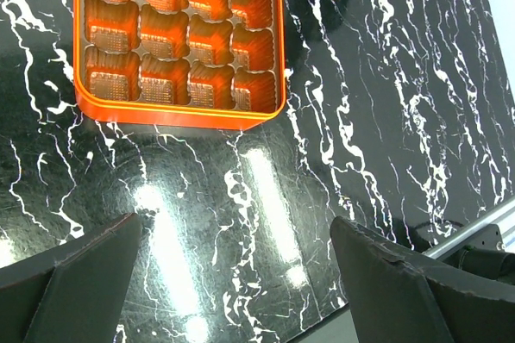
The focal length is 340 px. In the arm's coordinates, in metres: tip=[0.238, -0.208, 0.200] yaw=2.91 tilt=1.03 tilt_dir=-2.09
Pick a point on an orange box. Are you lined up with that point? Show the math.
Orange box: at (178, 47)
Spot straight below the gripper: (153, 217)
Offset right in the image ≈ 0.014 m
Offset up in the image ≈ 0.164 m
Image right, in the arm's axes = (cos(yaw), sin(yaw)) = (cos(2.91), sin(2.91)) = (-0.973, 0.230)
Image up, in the arm's axes = (-sin(yaw), cos(yaw)) = (-0.230, -0.973)
Move = offset right × image right + offset up × image up = 0.014 × (-0.973, 0.230) + 0.164 × (-0.230, -0.973) = (-0.051, -0.156) m
New position = tip + move = (0.238, -0.208) + (-0.051, -0.156) = (0.187, -0.364) m
Length of the move = √((-0.051)² + (-0.156)²) = 0.164 m
Lined up (within 0.02 m)? 0.164 ≥ 0.02, so no
